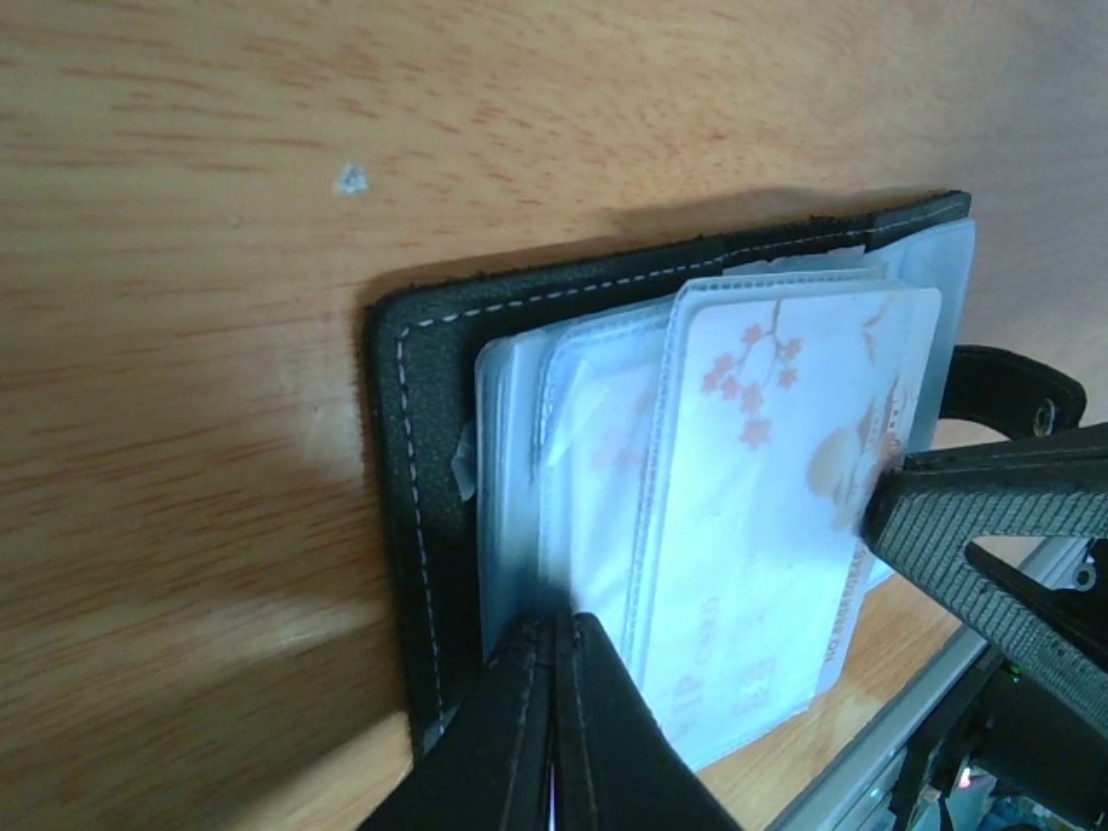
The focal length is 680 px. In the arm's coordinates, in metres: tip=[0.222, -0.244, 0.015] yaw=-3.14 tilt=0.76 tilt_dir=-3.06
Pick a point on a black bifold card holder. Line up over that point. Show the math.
Black bifold card holder: pixel (428, 333)
Going straight down, the gripper lands at: (511, 617)
Gap right in the image ≈ -0.014 m
Gap up in the image ≈ 0.047 m
Image right, in the arm's axes = (cos(yaw), sin(yaw)) = (cos(-3.14), sin(-3.14)) = (-1.000, -0.002)
Image up, in the arm's axes = (-sin(yaw), cos(yaw)) = (0.002, -1.000)
Move = gap right × image right + gap up × image up = -0.014 × (-1.000, -0.002) + 0.047 × (0.002, -1.000) = (0.014, -0.047) m
Target = tip + move = (0.222, -0.244) + (0.014, -0.047) = (0.236, -0.291) m
Length of the move = √(0.014² + (-0.047)²) = 0.049 m
Already lined up (within 0.02 m)? 0.049 ≥ 0.02, so no
